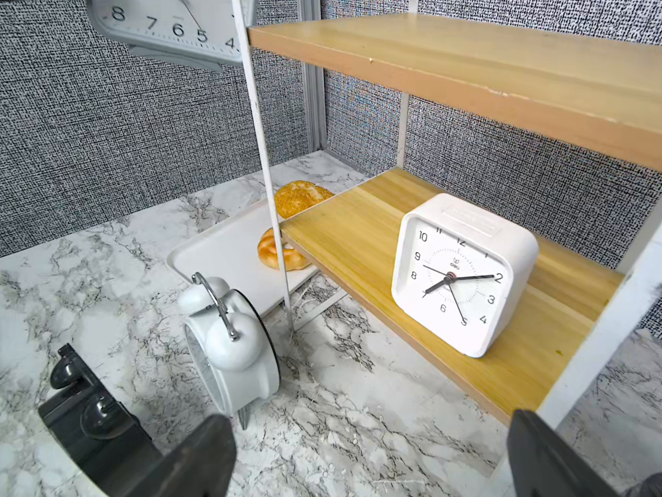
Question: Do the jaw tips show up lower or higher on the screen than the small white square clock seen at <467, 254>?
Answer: The jaw tips are lower in the photo.

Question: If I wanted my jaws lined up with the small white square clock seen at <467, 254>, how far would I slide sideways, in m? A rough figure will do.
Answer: 0.06 meters to the right.

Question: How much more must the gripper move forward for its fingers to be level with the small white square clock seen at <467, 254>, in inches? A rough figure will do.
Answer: Estimated 5 inches.

